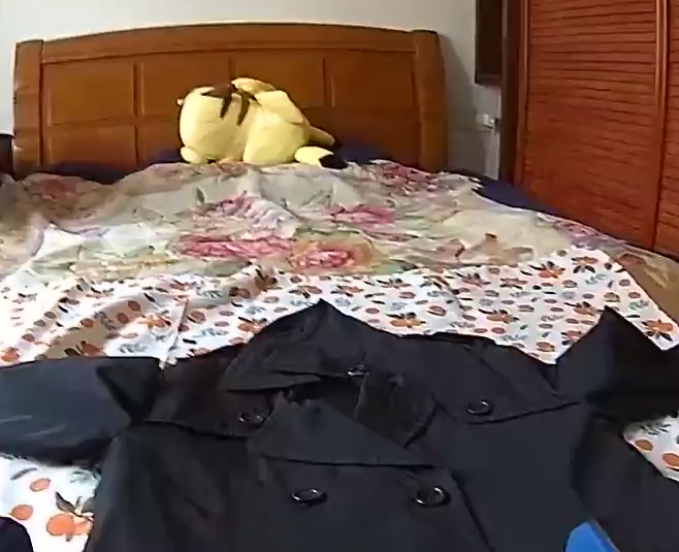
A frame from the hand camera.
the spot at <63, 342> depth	698 millimetres
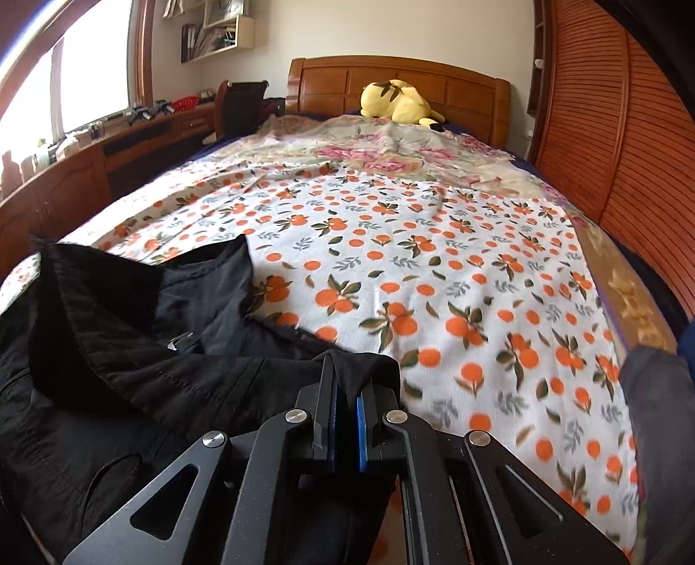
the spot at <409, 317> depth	259 millimetres
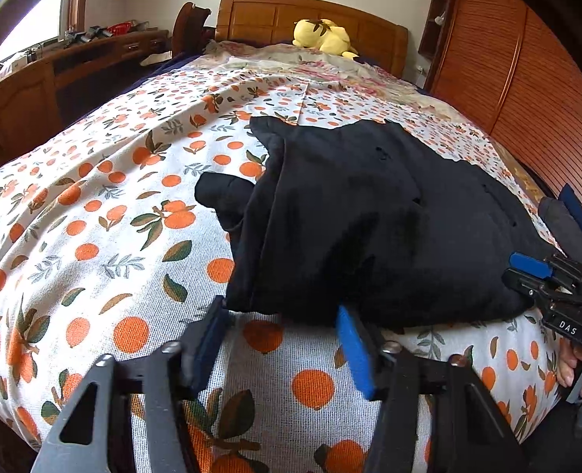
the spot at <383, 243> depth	120 millimetres
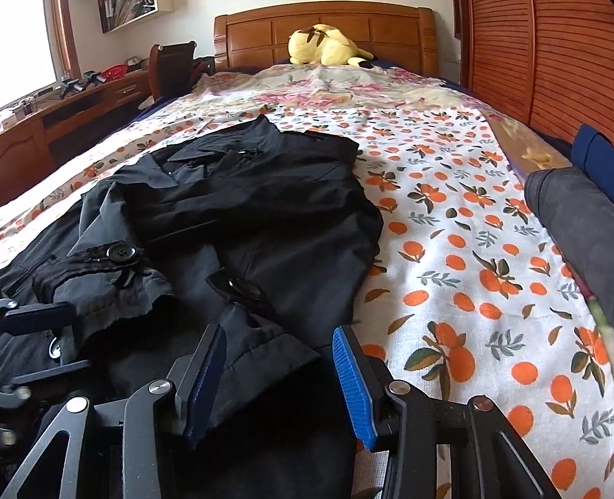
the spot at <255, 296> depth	179 millimetres
